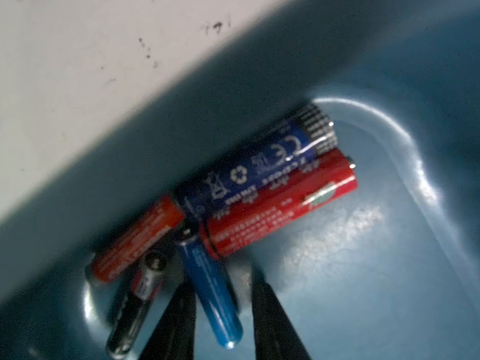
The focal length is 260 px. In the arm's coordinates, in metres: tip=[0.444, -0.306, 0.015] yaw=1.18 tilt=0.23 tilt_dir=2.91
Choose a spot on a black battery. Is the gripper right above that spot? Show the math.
Black battery: pixel (146, 283)
Where the gripper would land: (227, 295)
Offset right in the image ≈ -0.027 m
Offset up in the image ≈ 0.010 m
Image right, in the arm's axes = (cos(yaw), sin(yaw)) = (cos(1.18), sin(1.18)) = (0.381, 0.925)
Image up, in the arm's axes = (-sin(yaw), cos(yaw)) = (-0.925, 0.381)
Move = offset right × image right + offset up × image up = -0.027 × (0.381, 0.925) + 0.010 × (-0.925, 0.381) = (-0.020, -0.021) m
New position = tip + move = (0.444, -0.306) + (-0.020, -0.021) = (0.424, -0.327) m
Distance to move = √((-0.020)² + (-0.021)²) = 0.029 m
Lined up (within 0.02 m)? 0.029 ≥ 0.02, so no
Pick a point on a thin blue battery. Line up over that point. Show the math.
Thin blue battery: pixel (202, 269)
Where the gripper would land: (227, 295)
Offset right in the image ≈ -0.008 m
Offset up in the image ≈ 0.016 m
Image right, in the arm's axes = (cos(yaw), sin(yaw)) = (cos(1.18), sin(1.18)) = (0.381, 0.925)
Image up, in the arm's axes = (-sin(yaw), cos(yaw)) = (-0.925, 0.381)
Move = offset right × image right + offset up × image up = -0.008 × (0.381, 0.925) + 0.016 × (-0.925, 0.381) = (-0.018, -0.001) m
New position = tip + move = (0.444, -0.306) + (-0.018, -0.001) = (0.426, -0.307) m
Distance to move = √((-0.018)² + (-0.001)²) = 0.018 m
Lined up already (within 0.02 m)? 0.018 < 0.02, so yes
